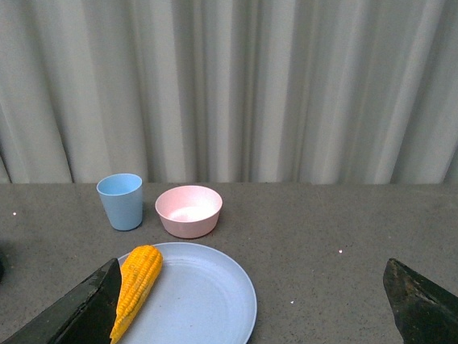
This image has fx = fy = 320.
<question>Which horizontal and vertical shift centers the end effector on the corn at x=137, y=287, in inches? Format: JSON Positive means left and down.</question>
<answer>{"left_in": 4.4, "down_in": 9.3}</answer>
<question>Suppose you drive the end effector forward by 7 inches. Would you still come up short of the corn at x=137, y=287? Format: JSON</question>
<answer>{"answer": true}</answer>
